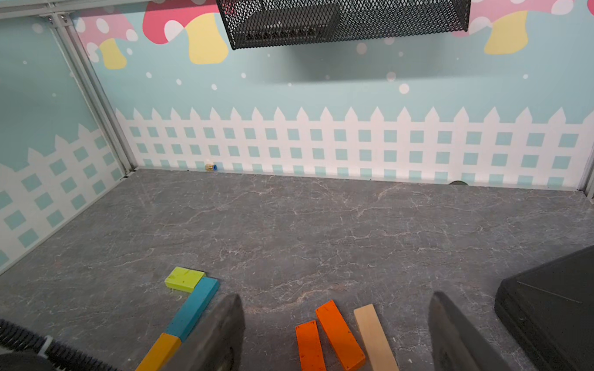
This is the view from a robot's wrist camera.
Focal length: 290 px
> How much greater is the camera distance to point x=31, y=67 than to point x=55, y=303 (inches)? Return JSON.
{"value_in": 6.0}
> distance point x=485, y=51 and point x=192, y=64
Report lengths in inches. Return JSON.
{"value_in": 26.1}
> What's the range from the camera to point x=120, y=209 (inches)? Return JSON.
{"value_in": 30.3}
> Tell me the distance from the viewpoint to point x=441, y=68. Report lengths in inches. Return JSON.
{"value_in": 21.8}
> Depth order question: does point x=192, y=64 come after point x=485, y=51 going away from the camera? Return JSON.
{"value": true}
